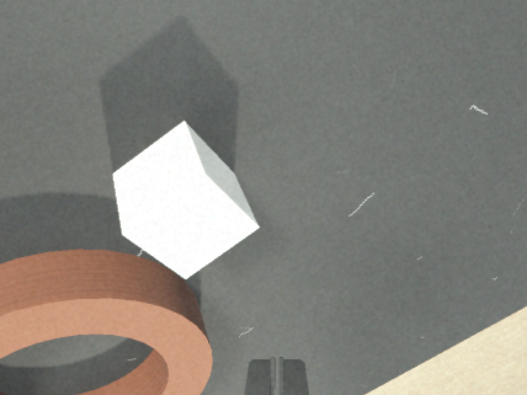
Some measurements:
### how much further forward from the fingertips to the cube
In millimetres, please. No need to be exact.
47

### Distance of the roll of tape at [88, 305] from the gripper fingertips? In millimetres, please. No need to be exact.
84

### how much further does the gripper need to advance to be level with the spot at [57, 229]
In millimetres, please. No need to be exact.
65

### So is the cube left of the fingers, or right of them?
left

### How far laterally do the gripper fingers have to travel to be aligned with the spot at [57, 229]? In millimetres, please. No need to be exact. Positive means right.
-78

